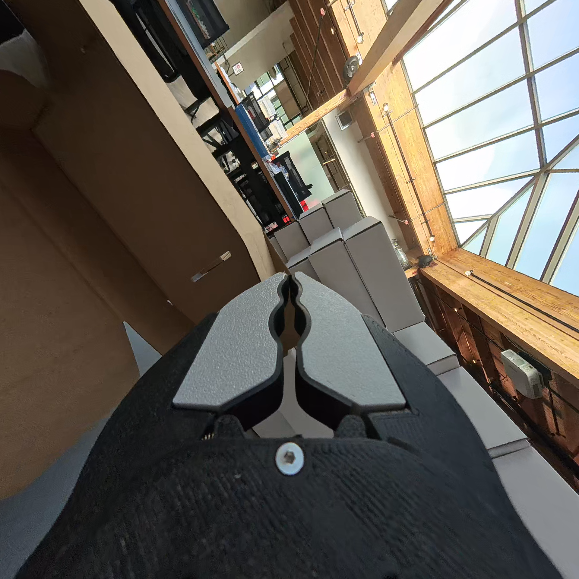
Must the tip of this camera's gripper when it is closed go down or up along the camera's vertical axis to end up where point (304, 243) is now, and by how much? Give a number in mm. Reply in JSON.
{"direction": "up", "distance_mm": 84}

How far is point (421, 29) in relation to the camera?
3756mm

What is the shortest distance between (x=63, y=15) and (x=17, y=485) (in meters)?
0.22

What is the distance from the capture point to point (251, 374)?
72 millimetres

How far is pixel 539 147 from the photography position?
14.623 ft

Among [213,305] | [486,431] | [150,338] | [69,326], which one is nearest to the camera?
[69,326]

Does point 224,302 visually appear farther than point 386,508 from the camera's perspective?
Yes

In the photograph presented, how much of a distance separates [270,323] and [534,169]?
6976mm

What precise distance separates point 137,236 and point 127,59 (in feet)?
0.32

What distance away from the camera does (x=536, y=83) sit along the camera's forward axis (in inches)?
159.06

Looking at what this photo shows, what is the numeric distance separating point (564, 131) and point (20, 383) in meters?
6.77

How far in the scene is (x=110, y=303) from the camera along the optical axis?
153mm

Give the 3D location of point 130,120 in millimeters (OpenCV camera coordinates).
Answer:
(-89, -94, 135)

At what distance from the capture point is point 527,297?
4453mm

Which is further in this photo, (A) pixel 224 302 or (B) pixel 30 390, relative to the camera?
(A) pixel 224 302

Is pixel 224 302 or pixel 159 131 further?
pixel 224 302

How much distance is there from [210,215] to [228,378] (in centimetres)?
10.8

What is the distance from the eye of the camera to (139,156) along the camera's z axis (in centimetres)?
14.4

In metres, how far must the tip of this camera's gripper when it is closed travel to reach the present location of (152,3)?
2.23

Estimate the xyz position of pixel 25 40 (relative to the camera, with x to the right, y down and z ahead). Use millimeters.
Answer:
(-119, -112, 109)

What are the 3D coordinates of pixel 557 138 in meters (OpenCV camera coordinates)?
(4.643, -2.613, 4.214)

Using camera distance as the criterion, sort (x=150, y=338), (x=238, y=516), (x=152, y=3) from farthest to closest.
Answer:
(x=152, y=3) → (x=150, y=338) → (x=238, y=516)

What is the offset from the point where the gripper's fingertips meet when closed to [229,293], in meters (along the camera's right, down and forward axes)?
(-0.044, 0.010, 0.031)

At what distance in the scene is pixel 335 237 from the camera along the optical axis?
354 millimetres

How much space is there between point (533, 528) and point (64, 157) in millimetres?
453

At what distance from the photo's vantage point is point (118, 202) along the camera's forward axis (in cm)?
16.6

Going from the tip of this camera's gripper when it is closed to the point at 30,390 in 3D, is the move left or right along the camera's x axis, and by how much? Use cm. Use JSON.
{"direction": "left", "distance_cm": 11.1}
